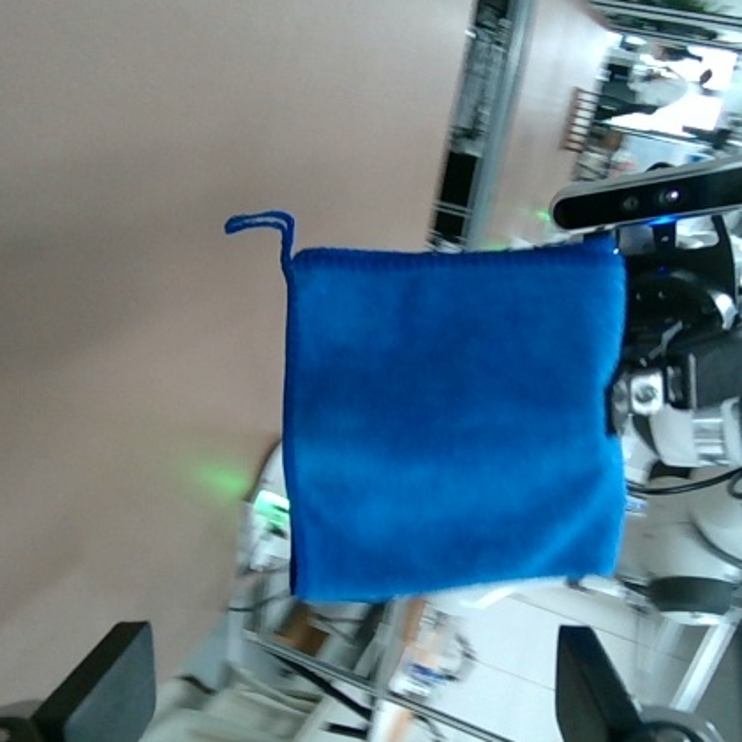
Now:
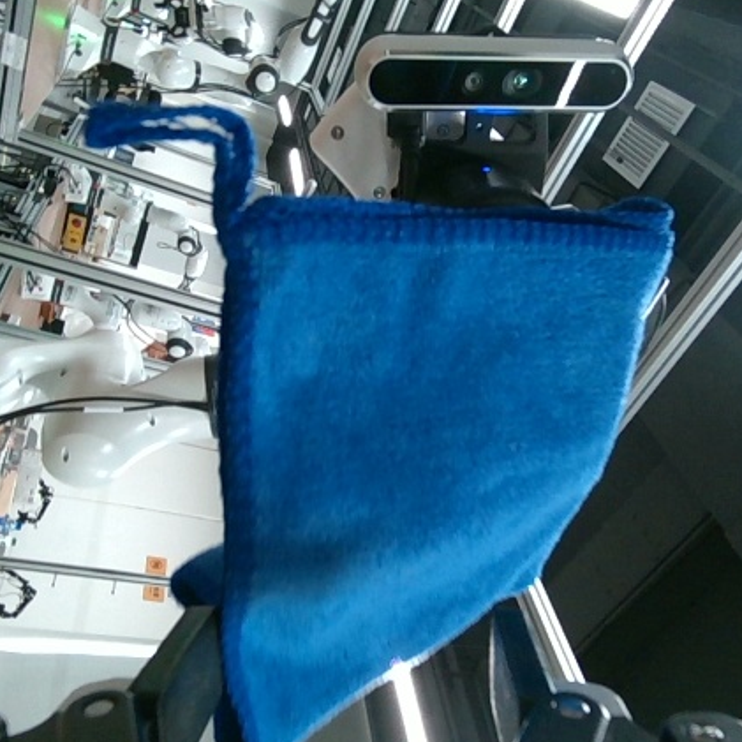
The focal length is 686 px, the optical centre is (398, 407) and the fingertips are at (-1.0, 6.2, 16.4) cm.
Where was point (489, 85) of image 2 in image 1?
[644, 202]
